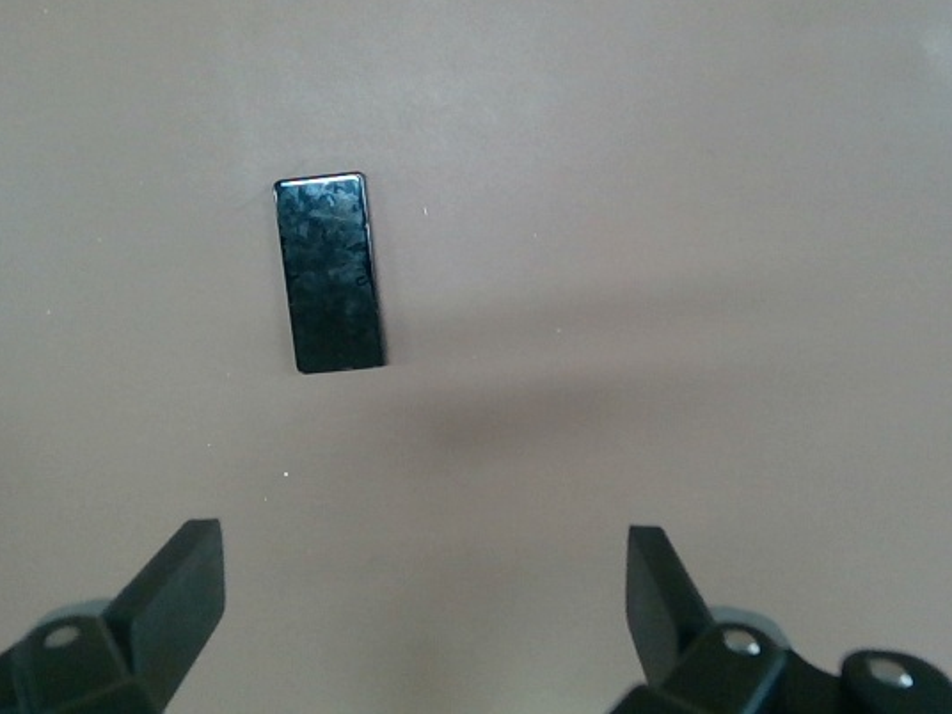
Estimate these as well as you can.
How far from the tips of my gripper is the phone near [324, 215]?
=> 41.5cm
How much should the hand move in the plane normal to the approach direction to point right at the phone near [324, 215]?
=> left 10.7cm, up 7.4cm
